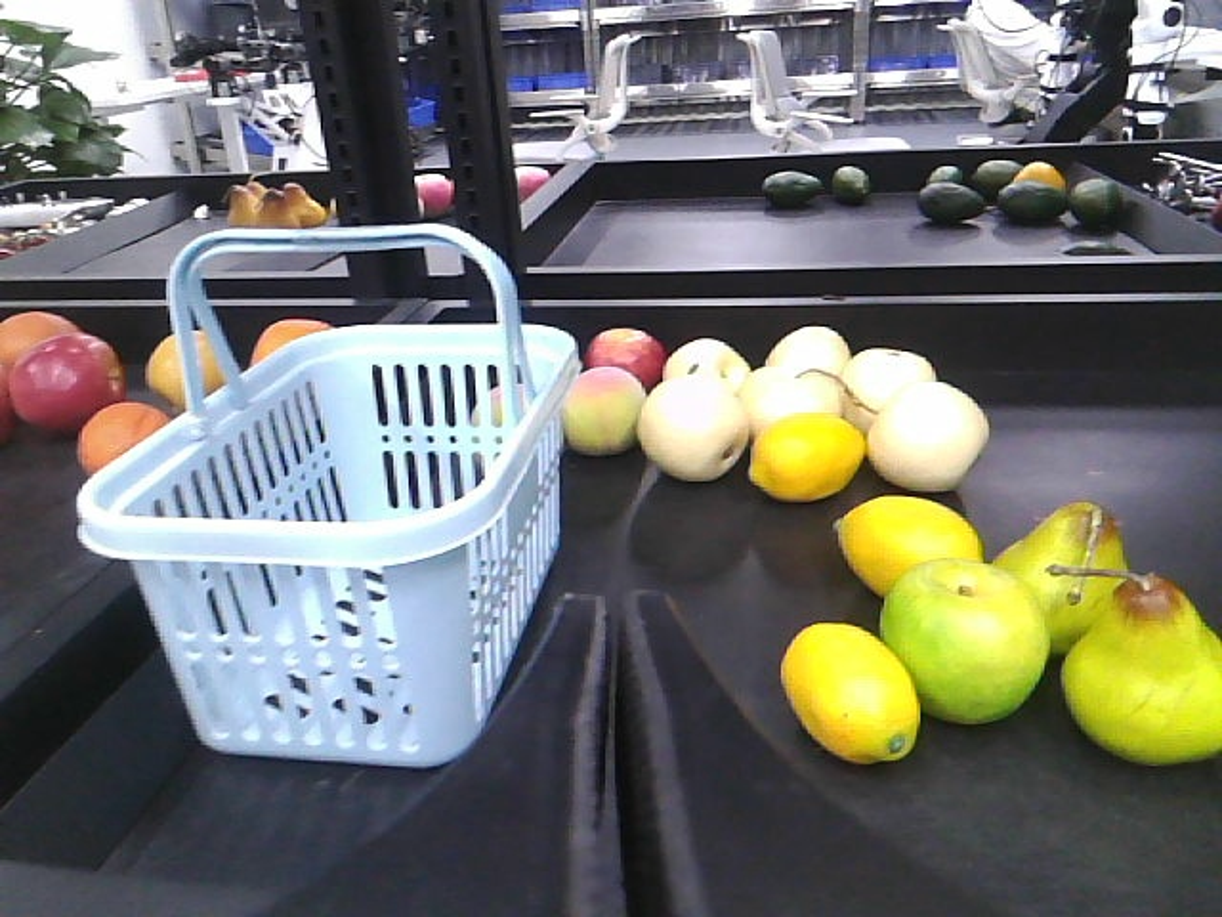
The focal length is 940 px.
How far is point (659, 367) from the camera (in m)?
0.869
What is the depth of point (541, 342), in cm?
62.1
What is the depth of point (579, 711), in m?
0.087
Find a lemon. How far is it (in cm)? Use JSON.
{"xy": [888, 533], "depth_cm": 56.8}
